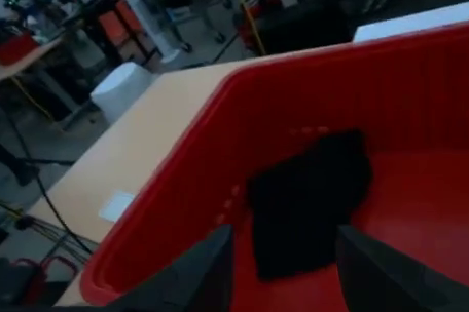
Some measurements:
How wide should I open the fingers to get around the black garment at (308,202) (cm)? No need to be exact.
Probably around 19 centimetres.

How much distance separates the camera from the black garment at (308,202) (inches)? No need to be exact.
Around 21 inches.

